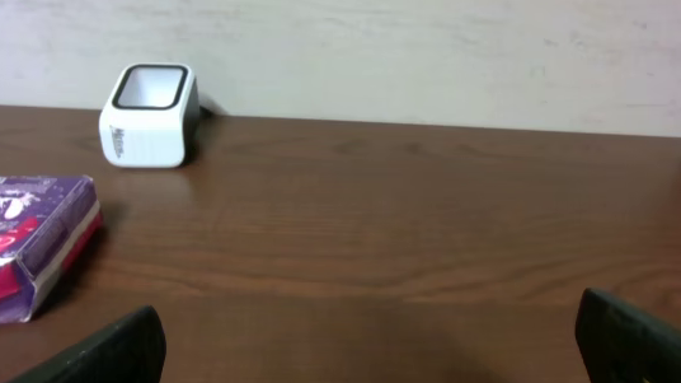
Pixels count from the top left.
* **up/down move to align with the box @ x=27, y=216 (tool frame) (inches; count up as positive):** -2.8
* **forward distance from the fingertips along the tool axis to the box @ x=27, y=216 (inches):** 7.1
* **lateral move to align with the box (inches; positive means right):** -9.3
